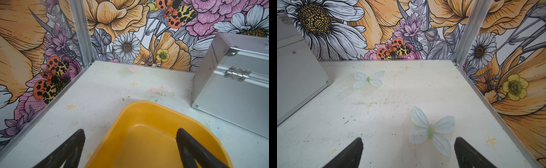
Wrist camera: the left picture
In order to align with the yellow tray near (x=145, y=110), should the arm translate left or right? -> Right.
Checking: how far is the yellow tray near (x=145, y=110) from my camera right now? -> 0.196 m.
